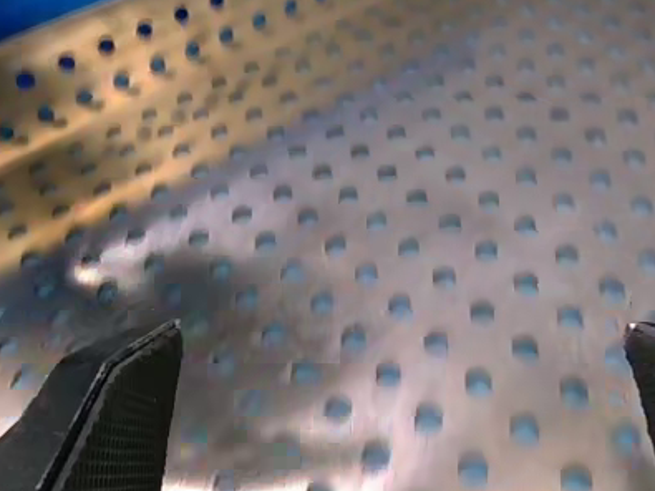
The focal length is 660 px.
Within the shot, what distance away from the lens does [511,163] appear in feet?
0.68

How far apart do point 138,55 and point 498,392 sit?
18.0 centimetres

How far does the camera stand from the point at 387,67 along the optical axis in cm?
25.3

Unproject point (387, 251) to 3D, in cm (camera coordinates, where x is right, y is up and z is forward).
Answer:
(1.7, -0.2, 18.8)

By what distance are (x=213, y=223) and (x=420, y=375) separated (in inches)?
3.36

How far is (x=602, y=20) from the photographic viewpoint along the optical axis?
25.5cm

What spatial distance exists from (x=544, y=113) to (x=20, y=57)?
0.18 metres

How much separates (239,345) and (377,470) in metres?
0.05

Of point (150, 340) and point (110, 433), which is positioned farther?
point (150, 340)

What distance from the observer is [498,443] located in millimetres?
143

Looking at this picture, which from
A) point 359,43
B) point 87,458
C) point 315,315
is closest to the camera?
point 87,458

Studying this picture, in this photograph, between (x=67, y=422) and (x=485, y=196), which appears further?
(x=485, y=196)

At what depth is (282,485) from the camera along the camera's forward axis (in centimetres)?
14.3

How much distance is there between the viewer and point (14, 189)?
8.95 inches

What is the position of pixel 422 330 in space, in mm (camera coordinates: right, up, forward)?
(24, -22, 167)

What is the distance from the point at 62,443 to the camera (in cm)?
6.4

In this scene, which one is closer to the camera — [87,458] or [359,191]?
[87,458]

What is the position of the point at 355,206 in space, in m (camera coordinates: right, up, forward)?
(0.009, 0.012, 0.203)

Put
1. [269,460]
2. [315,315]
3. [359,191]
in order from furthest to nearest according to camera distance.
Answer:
[359,191] > [315,315] > [269,460]

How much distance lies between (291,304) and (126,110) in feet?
0.39

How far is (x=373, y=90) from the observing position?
0.24 m

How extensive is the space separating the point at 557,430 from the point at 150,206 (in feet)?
0.47

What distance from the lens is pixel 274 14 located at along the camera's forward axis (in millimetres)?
268
